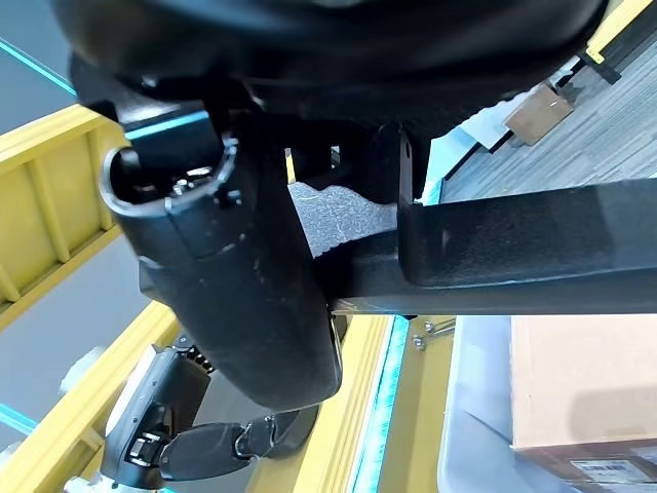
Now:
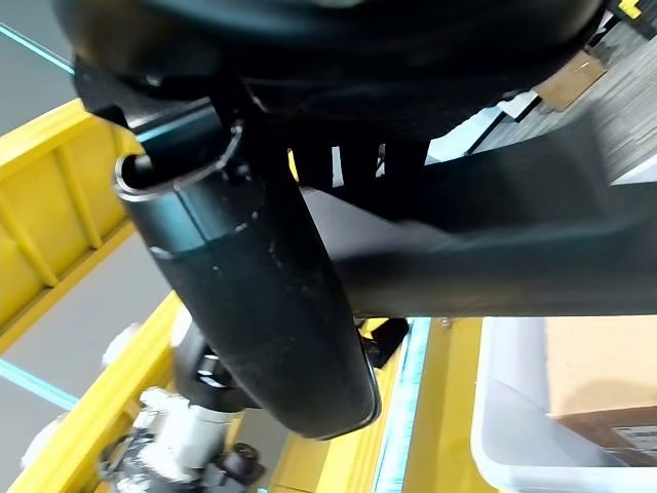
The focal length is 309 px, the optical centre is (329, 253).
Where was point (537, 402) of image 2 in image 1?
[503, 433]
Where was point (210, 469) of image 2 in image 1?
out of view
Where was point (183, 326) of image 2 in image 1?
[144, 366]
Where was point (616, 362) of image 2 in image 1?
[574, 396]
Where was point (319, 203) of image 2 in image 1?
hidden
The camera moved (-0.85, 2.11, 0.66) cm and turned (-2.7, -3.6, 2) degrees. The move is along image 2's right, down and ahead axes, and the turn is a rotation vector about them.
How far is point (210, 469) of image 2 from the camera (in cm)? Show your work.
In image 1: out of view, so can't triangulate
Depth ≈ 19.9 cm
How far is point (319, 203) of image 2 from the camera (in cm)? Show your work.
In image 1: hidden, so can't triangulate
Depth ≈ 10.6 cm
